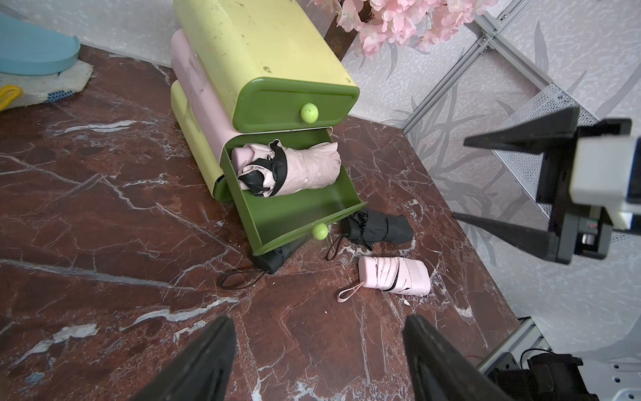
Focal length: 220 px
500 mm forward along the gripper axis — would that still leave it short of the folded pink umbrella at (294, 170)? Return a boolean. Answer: false
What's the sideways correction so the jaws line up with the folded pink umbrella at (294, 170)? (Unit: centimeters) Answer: left: 3.5
